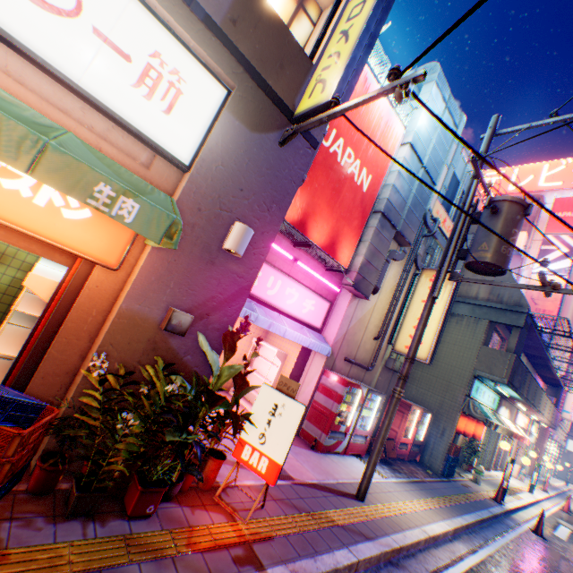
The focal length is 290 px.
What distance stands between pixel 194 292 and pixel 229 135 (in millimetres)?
2260

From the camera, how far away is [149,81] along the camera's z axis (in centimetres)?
344

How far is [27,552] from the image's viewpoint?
2.42 m

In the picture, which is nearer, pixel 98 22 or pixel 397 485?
pixel 98 22

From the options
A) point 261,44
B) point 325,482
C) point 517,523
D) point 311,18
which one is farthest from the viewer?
point 517,523

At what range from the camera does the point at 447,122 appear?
33.6 ft

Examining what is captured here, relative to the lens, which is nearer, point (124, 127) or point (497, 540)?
point (124, 127)

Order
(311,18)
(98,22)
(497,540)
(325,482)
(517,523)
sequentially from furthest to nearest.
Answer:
1. (517,523)
2. (497,540)
3. (325,482)
4. (311,18)
5. (98,22)

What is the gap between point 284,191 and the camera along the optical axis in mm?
4734

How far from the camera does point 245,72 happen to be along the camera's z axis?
4.05 metres

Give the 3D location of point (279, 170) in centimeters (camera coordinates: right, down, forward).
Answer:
(-11, -187, 462)

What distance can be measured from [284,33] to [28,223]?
4344 millimetres

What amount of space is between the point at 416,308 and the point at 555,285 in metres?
5.36

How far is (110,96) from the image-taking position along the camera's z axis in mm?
3236

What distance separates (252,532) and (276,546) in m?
0.36

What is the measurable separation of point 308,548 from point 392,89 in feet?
19.2

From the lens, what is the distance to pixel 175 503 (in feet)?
12.1

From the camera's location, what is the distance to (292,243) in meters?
8.00

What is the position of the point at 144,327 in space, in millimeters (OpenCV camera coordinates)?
(-1835, 527, 3705)

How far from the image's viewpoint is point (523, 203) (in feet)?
20.1

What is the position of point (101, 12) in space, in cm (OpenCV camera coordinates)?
(-199, -296, 309)

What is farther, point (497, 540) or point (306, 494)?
point (497, 540)

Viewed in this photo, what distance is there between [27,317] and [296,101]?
585cm
